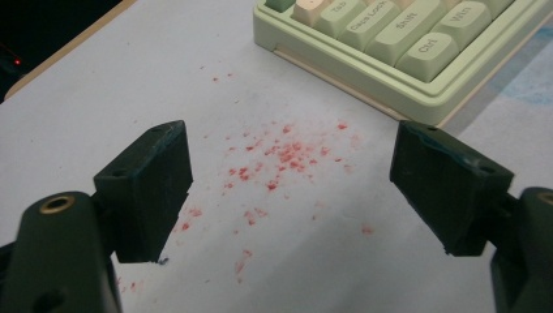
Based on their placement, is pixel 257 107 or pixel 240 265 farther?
pixel 257 107

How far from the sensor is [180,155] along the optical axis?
9.7cm

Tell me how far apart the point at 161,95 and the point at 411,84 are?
0.605 ft

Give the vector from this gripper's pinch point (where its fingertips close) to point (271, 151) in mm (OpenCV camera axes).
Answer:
(-8, 2, 55)

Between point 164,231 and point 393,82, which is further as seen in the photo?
point 393,82

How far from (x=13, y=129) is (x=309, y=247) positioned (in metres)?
0.328

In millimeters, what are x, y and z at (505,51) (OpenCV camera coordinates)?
(108, -50, 133)

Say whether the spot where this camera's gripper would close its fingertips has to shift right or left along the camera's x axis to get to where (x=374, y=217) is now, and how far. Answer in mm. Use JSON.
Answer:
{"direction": "right", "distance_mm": 39}

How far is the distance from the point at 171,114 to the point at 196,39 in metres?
0.086

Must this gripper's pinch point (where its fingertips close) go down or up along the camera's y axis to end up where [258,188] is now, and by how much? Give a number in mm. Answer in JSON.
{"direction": "down", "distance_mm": 22}

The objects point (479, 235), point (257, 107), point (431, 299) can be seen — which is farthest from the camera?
point (257, 107)

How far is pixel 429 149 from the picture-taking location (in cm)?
8.5

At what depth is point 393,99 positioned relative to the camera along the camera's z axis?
0.138 m

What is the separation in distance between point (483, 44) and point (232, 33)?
0.182 metres

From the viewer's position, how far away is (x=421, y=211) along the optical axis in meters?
0.090

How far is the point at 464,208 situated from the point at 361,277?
0.056 meters

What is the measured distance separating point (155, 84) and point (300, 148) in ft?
0.500

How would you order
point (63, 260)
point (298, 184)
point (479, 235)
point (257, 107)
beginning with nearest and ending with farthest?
point (63, 260), point (479, 235), point (298, 184), point (257, 107)

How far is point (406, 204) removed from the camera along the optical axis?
0.408 ft

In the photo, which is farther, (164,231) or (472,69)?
(472,69)

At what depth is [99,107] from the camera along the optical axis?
9.85 inches

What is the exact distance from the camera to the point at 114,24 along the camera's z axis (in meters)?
0.338

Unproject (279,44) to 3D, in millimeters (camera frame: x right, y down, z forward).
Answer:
(2, -76, 193)

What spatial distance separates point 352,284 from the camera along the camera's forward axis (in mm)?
115

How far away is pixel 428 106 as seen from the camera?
12.4cm

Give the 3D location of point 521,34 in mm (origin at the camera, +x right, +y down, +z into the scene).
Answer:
(115, -58, 133)

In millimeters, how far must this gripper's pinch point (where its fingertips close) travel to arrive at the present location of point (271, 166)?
51
